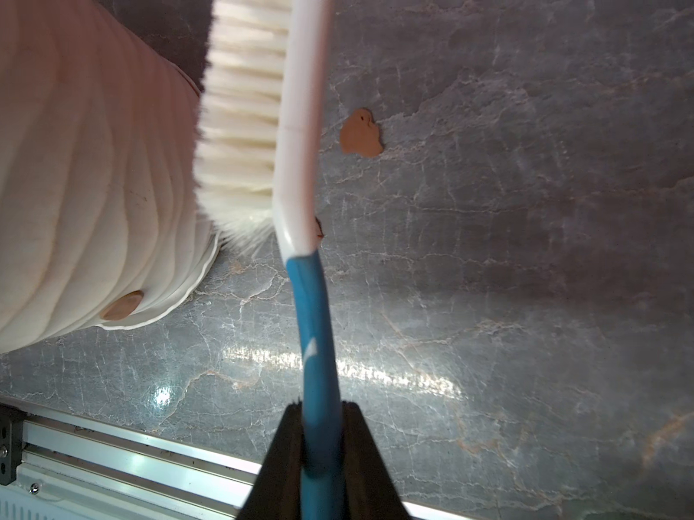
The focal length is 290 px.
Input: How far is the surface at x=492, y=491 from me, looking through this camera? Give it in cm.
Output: Looks like 21.0 centimeters.
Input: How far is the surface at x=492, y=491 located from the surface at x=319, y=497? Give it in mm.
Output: That's roughly 205 millimeters.
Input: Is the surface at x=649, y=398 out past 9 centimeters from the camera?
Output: yes
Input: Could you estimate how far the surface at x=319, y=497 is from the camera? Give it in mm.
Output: Roughly 63 millimeters.
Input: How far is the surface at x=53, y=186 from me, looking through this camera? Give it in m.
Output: Estimated at 0.095 meters.
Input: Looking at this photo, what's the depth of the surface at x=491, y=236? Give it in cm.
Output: The depth is 20.6 centimeters.
